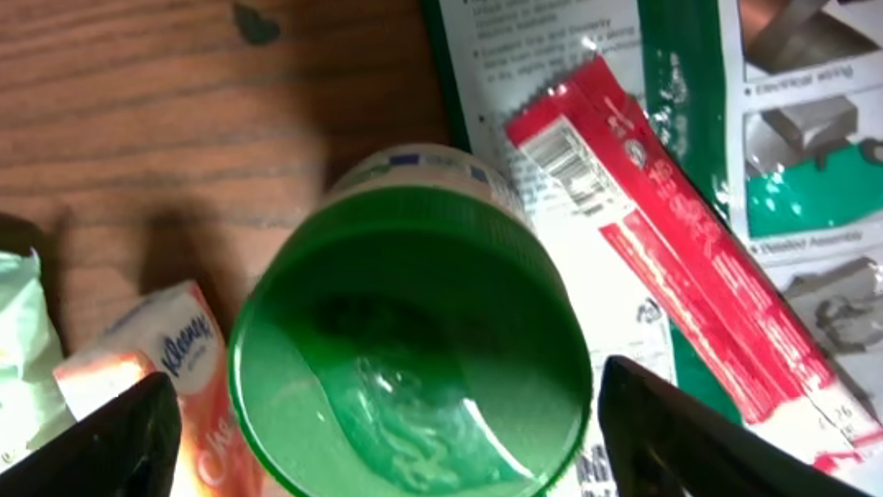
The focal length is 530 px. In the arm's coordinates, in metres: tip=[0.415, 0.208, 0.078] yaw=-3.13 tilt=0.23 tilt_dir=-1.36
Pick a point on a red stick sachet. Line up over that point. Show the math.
Red stick sachet: at (677, 237)
Spot straight below the gripper: (374, 411)
Gap right in the picture ~ 0.081 m
Gap up in the picture ~ 0.017 m
Picture right, in the arm's axes = (cos(yaw), sin(yaw)) = (cos(-3.13), sin(-3.13)) = (-1.000, -0.012)
Picture up, in the arm's axes = (-sin(yaw), cos(yaw)) = (0.012, -1.000)
Move = gap right * picture right + gap up * picture up = 0.081 * (-1.000, -0.012) + 0.017 * (0.012, -1.000) = (-0.081, -0.018) m
Target = tip + move = (0.415, 0.208) + (-0.081, -0.018) = (0.334, 0.190) m
Distance to move = sqrt((-0.081)**2 + (-0.018)**2) = 0.083 m
Lined up before the move (within 0.02 m)? 0.083 >= 0.02, so no
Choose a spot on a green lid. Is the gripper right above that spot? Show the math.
Green lid: at (406, 360)
Spot straight below the gripper: (374, 411)
Gap right in the picture ~ 0.005 m
Gap up in the picture ~ 0.011 m
Picture right, in the arm's axes = (cos(yaw), sin(yaw)) = (cos(-3.13), sin(-3.13)) = (-1.000, -0.012)
Picture up, in the arm's axes = (-sin(yaw), cos(yaw)) = (0.012, -1.000)
Move = gap right * picture right + gap up * picture up = 0.005 * (-1.000, -0.012) + 0.011 * (0.012, -1.000) = (-0.005, -0.011) m
Target = tip + move = (0.415, 0.208) + (-0.005, -0.011) = (0.410, 0.197) m
Distance to move = sqrt((-0.005)**2 + (-0.011)**2) = 0.012 m
Lined up (within 0.02 m)? 0.012 < 0.02, so yes
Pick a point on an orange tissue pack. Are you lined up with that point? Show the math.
Orange tissue pack: at (210, 414)
Spot straight below the gripper: (374, 411)
Gap right in the picture ~ -0.051 m
Gap up in the picture ~ -0.035 m
Picture right, in the arm's axes = (cos(yaw), sin(yaw)) = (cos(-3.13), sin(-3.13)) = (-1.000, -0.012)
Picture up, in the arm's axes = (-sin(yaw), cos(yaw)) = (0.012, -1.000)
Move = gap right * picture right + gap up * picture up = -0.051 * (-1.000, -0.012) + (-0.035) * (0.012, -1.000) = (0.051, 0.036) m
Target = tip + move = (0.415, 0.208) + (0.051, 0.036) = (0.466, 0.244) m
Distance to move = sqrt(0.051**2 + 0.036**2) = 0.062 m
Lined up (within 0.02 m)? 0.062 >= 0.02, so no
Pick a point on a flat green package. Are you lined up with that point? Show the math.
Flat green package: at (644, 89)
Spot straight below the gripper: (374, 411)
Gap right in the picture ~ 0.071 m
Gap up in the picture ~ 0.058 m
Picture right, in the arm's axes = (cos(yaw), sin(yaw)) = (cos(-3.13), sin(-3.13)) = (-1.000, -0.012)
Picture up, in the arm's axes = (-sin(yaw), cos(yaw)) = (0.012, -1.000)
Move = gap right * picture right + gap up * picture up = 0.071 * (-1.000, -0.012) + 0.058 * (0.012, -1.000) = (-0.070, -0.059) m
Target = tip + move = (0.415, 0.208) + (-0.070, -0.059) = (0.345, 0.149) m
Distance to move = sqrt((-0.070)**2 + (-0.059)**2) = 0.092 m
Lined up (within 0.02 m)? 0.092 >= 0.02, so no
